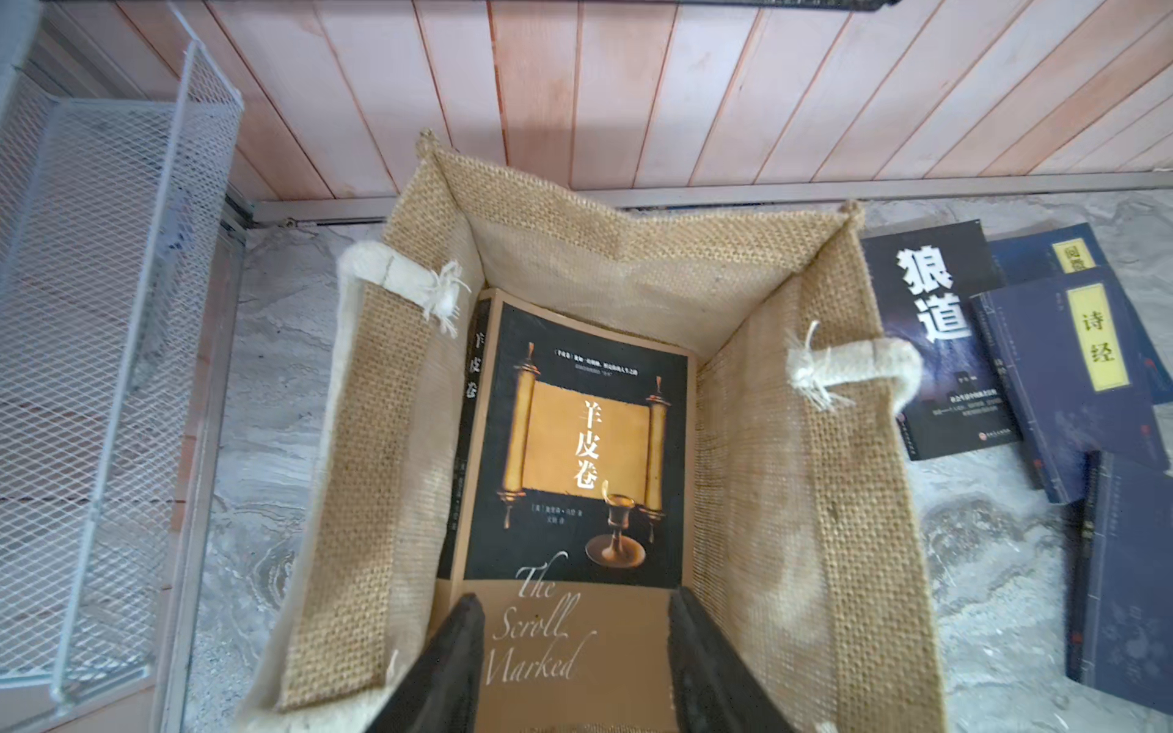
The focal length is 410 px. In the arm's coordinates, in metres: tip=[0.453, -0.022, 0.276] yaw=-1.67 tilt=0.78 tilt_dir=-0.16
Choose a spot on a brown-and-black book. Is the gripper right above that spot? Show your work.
Brown-and-black book: pixel (568, 548)
Where the gripper would land: (562, 556)
Gap right in the picture ≈ 0.004 m
Gap up in the picture ≈ 0.004 m
Picture right, in the arm's axes = (cos(yaw), sin(yaw)) = (cos(-1.67), sin(-1.67)) = (-0.099, -0.995)
Picture up, in the arm's axes = (-sin(yaw), cos(yaw)) = (0.995, -0.099)
Move = gap right × picture right + gap up × picture up = 0.004 × (-0.099, -0.995) + 0.004 × (0.995, -0.099) = (0.004, -0.004) m
Goal = tip + move = (0.453, -0.022) + (0.004, -0.004) = (0.457, -0.026) m
Distance to move = √(0.004² + (-0.004)²) = 0.006 m
Lined up (within 0.02 m)? 0.006 < 0.02, so yes
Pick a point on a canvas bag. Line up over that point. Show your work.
Canvas bag: pixel (808, 561)
Where the gripper would land: (562, 556)
Gap right in the picture ≈ 0.097 m
Gap up in the picture ≈ 0.003 m
Picture right, in the arm's axes = (cos(yaw), sin(yaw)) = (cos(-1.67), sin(-1.67)) = (-0.099, -0.995)
Picture up, in the arm's axes = (-sin(yaw), cos(yaw)) = (0.995, -0.099)
Move = gap right × picture right + gap up × picture up = 0.097 × (-0.099, -0.995) + 0.003 × (0.995, -0.099) = (-0.007, -0.097) m
Goal = tip + move = (0.453, -0.022) + (-0.007, -0.097) = (0.446, -0.119) m
Distance to move = √((-0.007)² + (-0.097)²) = 0.097 m
Lined up before the move (within 0.02 m)? 0.097 ≥ 0.02, so no
